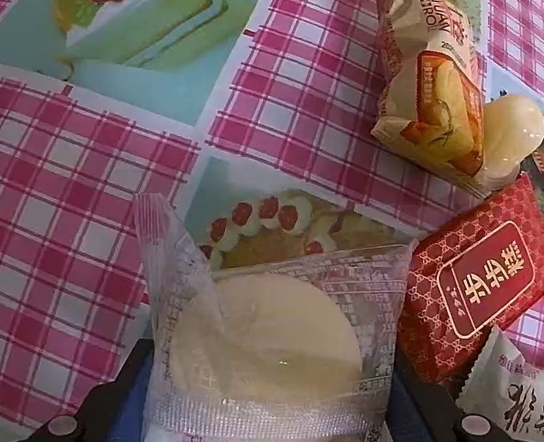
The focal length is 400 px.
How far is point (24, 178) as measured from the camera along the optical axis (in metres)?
0.128

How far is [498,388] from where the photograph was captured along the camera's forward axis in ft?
0.418

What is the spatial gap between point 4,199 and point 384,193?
0.147 m

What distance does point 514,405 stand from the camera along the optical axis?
0.413 ft

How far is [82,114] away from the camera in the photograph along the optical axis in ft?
0.455

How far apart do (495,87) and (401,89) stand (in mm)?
97

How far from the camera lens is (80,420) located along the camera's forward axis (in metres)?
0.071

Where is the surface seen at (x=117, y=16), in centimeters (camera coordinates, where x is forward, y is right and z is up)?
(15.3, -6.8, 9.2)

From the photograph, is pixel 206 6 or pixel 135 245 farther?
pixel 206 6

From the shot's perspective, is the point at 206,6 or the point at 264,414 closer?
the point at 264,414

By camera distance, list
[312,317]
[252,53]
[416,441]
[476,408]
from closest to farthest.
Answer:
[416,441], [312,317], [476,408], [252,53]

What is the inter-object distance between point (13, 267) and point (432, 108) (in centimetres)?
15.8

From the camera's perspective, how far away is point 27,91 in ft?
0.444

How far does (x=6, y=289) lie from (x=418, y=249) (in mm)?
150

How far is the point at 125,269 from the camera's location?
12.9 centimetres

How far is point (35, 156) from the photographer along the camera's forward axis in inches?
5.14

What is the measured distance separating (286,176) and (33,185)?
9.5 cm

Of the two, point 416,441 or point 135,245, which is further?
point 135,245

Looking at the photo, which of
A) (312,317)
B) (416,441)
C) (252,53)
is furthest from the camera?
(252,53)

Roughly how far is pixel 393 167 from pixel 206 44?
94 millimetres

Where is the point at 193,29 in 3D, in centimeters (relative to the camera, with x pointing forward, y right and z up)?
(15.9, -3.4, 8.4)

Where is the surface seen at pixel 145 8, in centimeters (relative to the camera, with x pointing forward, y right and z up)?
(15.7, -5.6, 9.7)

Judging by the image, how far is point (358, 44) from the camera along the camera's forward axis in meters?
0.176
